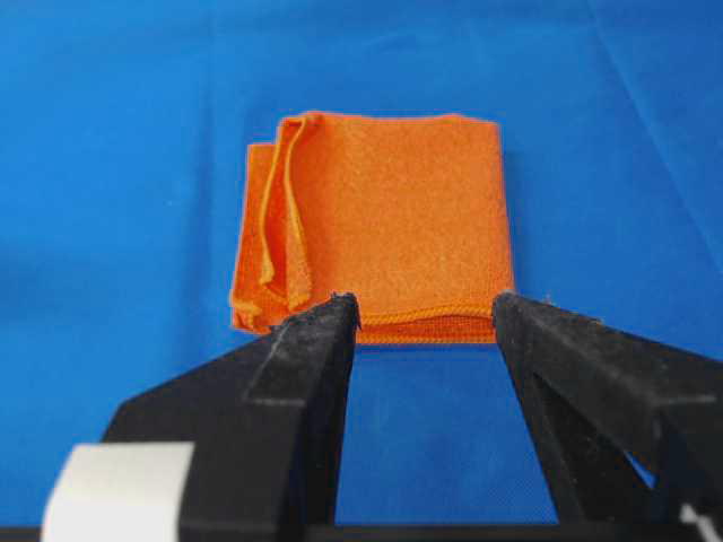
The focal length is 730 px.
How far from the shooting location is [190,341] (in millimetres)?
367

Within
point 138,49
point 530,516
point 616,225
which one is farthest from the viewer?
point 138,49

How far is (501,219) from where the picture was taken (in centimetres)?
39.3

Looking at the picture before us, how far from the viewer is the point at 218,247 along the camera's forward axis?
15.99 inches

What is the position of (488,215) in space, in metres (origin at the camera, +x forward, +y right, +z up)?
(0.393, 0.070, 0.036)

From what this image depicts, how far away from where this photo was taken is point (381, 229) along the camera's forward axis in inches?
15.49

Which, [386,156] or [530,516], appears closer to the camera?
[530,516]

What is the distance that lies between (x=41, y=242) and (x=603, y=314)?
0.309 m

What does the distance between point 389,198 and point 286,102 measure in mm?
125

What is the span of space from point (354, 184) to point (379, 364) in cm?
11.1

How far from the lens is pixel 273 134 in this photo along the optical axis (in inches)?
18.28

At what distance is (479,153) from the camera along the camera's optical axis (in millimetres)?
417

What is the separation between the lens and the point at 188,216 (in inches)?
16.67

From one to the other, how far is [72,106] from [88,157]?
0.186 feet

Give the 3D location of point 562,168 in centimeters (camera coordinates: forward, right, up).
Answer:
(43.7, 12.2, 6.7)

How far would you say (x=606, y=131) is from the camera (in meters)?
0.458

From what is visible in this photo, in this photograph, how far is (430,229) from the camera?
15.35 inches

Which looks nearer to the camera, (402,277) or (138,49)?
(402,277)

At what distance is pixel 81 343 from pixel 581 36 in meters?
0.392

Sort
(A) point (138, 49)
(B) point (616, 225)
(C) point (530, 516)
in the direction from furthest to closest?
(A) point (138, 49)
(B) point (616, 225)
(C) point (530, 516)

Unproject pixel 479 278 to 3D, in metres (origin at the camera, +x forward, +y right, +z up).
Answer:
(0.365, 0.061, 0.002)

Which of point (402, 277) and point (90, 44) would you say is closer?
point (402, 277)

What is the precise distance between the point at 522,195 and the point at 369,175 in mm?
89
